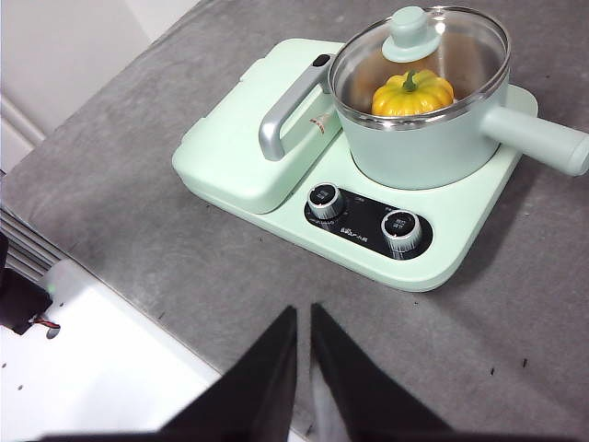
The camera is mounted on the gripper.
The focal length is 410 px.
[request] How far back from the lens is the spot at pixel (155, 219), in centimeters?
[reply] 58.0 centimeters
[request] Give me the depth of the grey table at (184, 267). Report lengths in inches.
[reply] 20.1 inches
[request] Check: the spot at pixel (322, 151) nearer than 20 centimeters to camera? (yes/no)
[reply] no
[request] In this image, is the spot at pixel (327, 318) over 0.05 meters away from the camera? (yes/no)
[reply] yes
